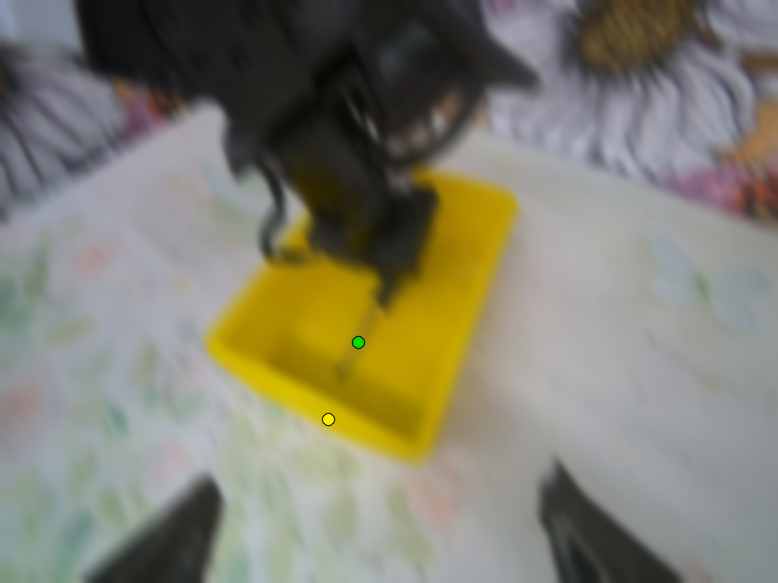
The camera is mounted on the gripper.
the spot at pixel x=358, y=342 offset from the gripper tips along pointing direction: 20.1 cm
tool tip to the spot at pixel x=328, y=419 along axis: 9.5 cm
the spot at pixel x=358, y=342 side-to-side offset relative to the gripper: 2.0 cm to the left
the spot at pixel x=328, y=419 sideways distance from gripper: 3.3 cm to the left
